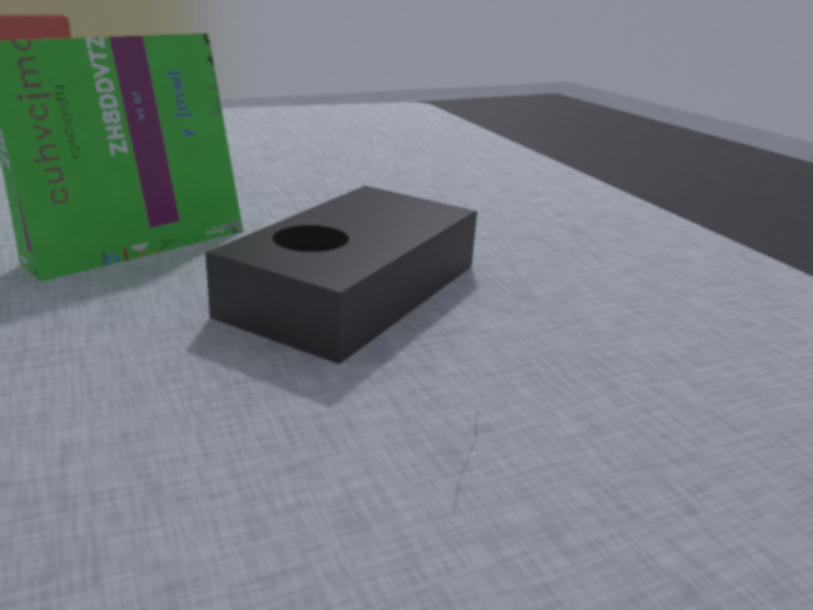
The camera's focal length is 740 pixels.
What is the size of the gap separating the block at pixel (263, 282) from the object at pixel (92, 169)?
4.7 cm

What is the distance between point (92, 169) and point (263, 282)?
9.9 cm

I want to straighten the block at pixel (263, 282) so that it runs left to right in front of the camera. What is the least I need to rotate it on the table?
60°

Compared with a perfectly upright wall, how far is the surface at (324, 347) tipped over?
0°

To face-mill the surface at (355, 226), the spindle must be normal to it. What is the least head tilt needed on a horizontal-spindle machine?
90°

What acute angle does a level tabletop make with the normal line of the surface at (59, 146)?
14°

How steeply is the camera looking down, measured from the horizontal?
26°

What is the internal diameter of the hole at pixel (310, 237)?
2.7 cm

